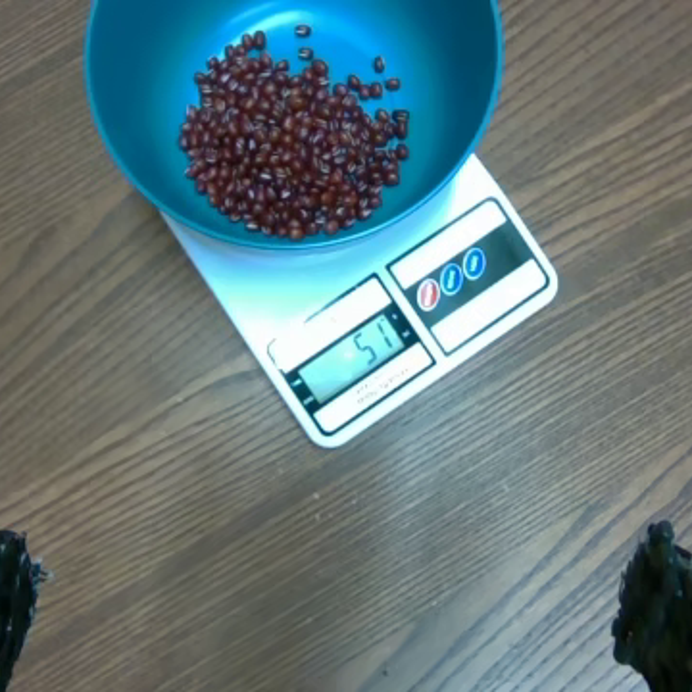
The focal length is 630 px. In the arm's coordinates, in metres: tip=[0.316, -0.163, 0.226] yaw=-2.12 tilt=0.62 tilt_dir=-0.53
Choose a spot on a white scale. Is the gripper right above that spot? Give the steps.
White scale: at (364, 316)
Going straight down, the gripper lands at: (341, 487)
Error right in the picture ≈ 0.011 m
Error up in the picture ≈ 0.086 m
Picture right, in the arm's axes = (cos(yaw), sin(yaw)) = (cos(-2.12), sin(-2.12)) = (-0.522, -0.853)
Picture up, in the arm's axes = (-sin(yaw), cos(yaw)) = (0.853, -0.522)
Move = error right * picture right + error up * picture up = 0.011 * (-0.522, -0.853) + 0.086 * (0.853, -0.522) = (0.068, -0.054) m
Goal = tip + move = (0.316, -0.163) + (0.068, -0.054) = (0.384, -0.217) m
Length of the move = sqrt(0.068^2 + (-0.054)^2) = 0.087 m
Lined up (within 0.02 m)? 0.087 >= 0.02, so no
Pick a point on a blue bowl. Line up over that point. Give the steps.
Blue bowl: at (437, 37)
Going straight down, the gripper lands at: (341, 487)
Error right in the picture ≈ 0.043 m
Error up in the picture ≈ 0.210 m
Picture right, in the arm's axes = (cos(yaw), sin(yaw)) = (cos(-2.12), sin(-2.12)) = (-0.522, -0.853)
Picture up, in the arm's axes = (-sin(yaw), cos(yaw)) = (0.853, -0.522)
Move = error right * picture right + error up * picture up = 0.043 * (-0.522, -0.853) + 0.210 * (0.853, -0.522) = (0.157, -0.146) m
Goal = tip + move = (0.316, -0.163) + (0.157, -0.146) = (0.473, -0.309) m
Length of the move = sqrt(0.157^2 + (-0.146)^2) = 0.214 m
Lined up before moving (within 0.02 m)? 0.214 >= 0.02, so no
